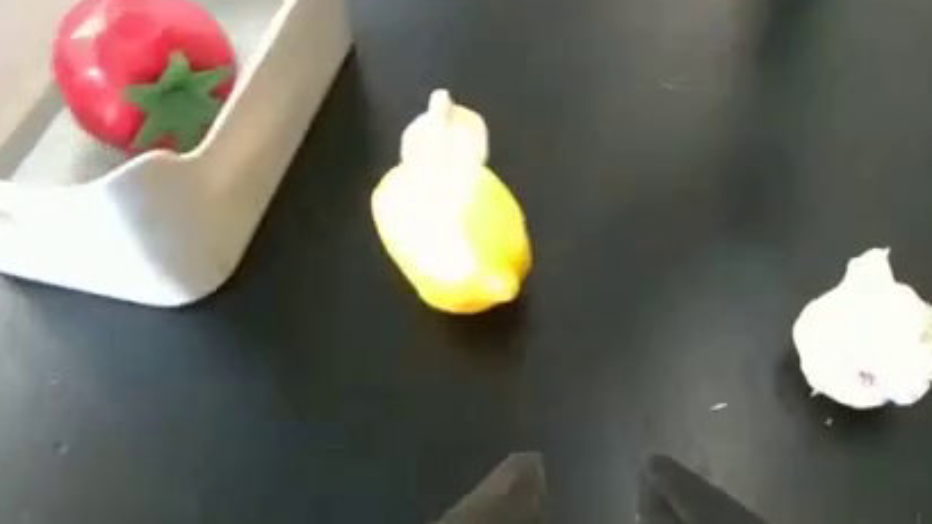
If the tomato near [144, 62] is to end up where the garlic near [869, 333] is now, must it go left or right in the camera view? Right
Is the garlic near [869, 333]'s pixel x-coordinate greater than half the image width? Yes
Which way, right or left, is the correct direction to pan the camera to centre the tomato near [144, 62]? Left
